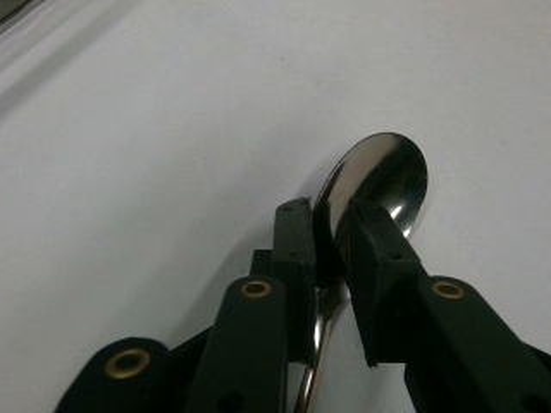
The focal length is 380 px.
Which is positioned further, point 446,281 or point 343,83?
point 343,83

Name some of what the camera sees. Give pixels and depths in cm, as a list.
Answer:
- white tabletop (145, 172): 12.9 cm
- spoon (379, 178): 10.3 cm

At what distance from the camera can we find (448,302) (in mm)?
63

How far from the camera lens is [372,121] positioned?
0.446 feet

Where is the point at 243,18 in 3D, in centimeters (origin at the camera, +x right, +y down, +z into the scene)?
(-1.3, -7.8, 15.5)

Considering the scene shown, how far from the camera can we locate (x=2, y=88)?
0.14 metres

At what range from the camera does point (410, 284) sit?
0.233 ft

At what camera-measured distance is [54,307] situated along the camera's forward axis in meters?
0.11

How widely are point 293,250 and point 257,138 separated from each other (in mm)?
66

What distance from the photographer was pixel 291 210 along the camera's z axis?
96 mm

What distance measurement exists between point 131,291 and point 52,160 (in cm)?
5.6

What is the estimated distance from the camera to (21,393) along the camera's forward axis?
10.5 centimetres

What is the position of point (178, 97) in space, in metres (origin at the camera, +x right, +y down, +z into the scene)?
(-0.036, -0.041, 0.141)

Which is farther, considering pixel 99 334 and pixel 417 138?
pixel 417 138

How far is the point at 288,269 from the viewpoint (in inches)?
2.90

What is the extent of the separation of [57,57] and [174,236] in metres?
0.09

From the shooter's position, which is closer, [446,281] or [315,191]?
[446,281]
